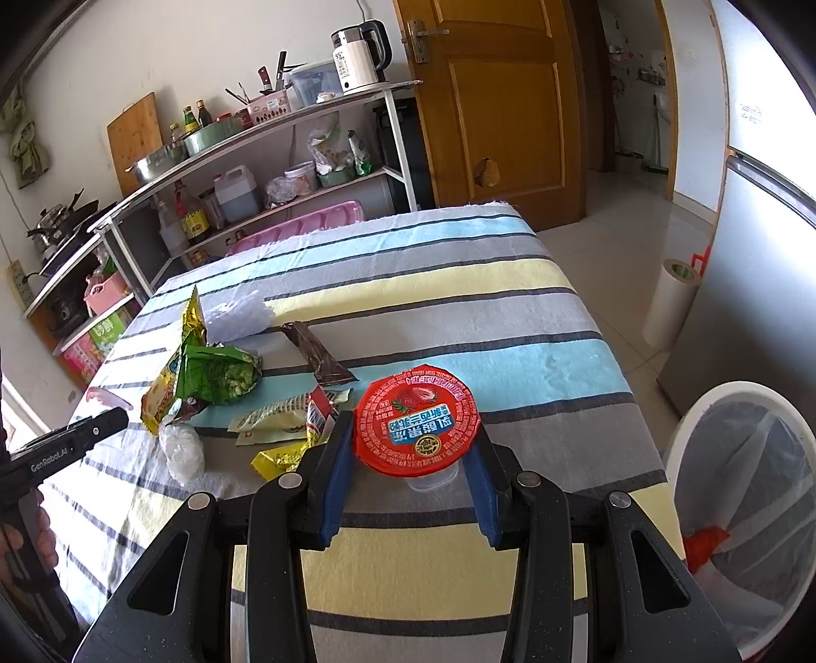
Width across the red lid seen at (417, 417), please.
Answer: around 0.045 meters
